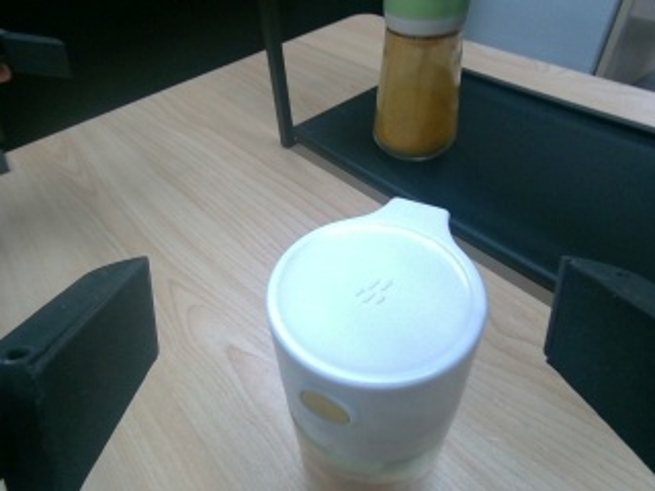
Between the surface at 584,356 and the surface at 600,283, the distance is 0.7 inches.
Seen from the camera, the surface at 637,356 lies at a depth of 3.1 inches.
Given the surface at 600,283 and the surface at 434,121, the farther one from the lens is the surface at 434,121.
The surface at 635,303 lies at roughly 3.0 inches from the camera.
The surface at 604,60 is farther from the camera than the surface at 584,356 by 51.3 inches.
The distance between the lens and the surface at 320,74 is 22.9 inches.
